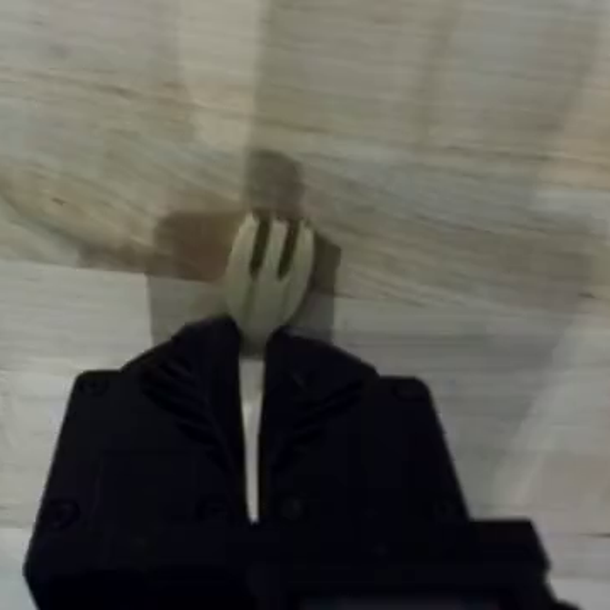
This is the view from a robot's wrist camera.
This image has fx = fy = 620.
Do you know how wide the fork located at (265, 270) is?
Options: 4.7 centimeters | 2.8 centimeters
Answer: 2.8 centimeters
what depth is the fork located at (265, 270) at
Options: 40.9 centimeters | 19.9 centimeters
Answer: 19.9 centimeters
